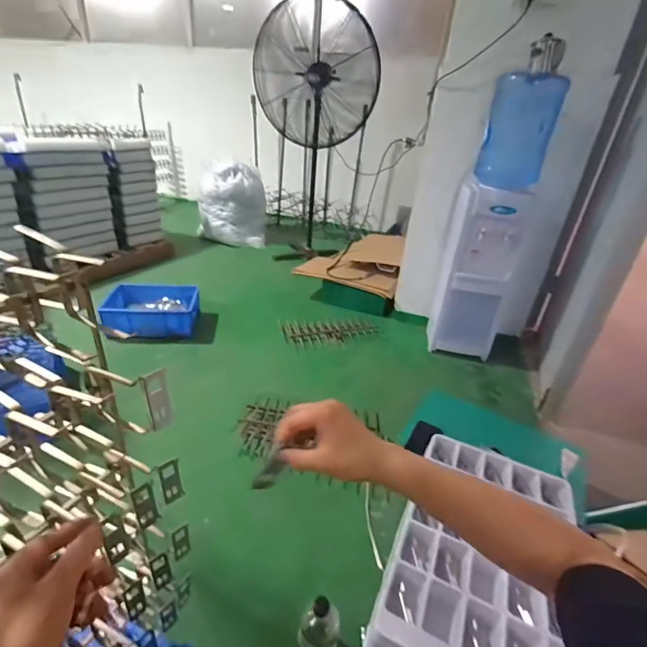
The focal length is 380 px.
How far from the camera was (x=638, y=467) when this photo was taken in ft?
4.765

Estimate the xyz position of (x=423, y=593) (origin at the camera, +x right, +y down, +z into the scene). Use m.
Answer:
(0.165, 0.446, 0.617)

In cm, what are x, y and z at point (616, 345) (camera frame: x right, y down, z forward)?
(109.1, 8.6, 141.8)

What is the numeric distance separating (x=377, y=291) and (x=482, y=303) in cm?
52.8

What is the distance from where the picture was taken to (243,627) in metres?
0.797

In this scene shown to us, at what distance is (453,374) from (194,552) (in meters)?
1.199

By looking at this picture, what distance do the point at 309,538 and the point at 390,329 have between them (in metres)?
1.110

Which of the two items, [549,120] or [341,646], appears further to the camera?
[549,120]

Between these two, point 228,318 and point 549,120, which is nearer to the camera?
point 549,120

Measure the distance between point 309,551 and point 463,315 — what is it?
3.836ft

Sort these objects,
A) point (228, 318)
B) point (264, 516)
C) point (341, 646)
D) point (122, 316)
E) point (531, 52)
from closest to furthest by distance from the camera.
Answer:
point (341, 646), point (264, 516), point (531, 52), point (122, 316), point (228, 318)

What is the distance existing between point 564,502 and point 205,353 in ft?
4.853

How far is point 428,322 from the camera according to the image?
1809 millimetres

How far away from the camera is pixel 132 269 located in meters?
2.263

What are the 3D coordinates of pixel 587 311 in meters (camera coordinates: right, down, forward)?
(0.843, -0.037, 1.217)

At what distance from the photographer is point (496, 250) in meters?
1.512

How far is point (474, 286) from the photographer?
1621 mm

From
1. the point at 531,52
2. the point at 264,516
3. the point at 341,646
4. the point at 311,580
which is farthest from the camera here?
the point at 531,52

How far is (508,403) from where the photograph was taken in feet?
5.131

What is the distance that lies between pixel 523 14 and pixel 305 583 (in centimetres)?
180.0

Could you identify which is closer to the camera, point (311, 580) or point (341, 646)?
point (341, 646)

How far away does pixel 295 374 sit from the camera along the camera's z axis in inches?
70.10

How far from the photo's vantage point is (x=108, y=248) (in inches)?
89.29
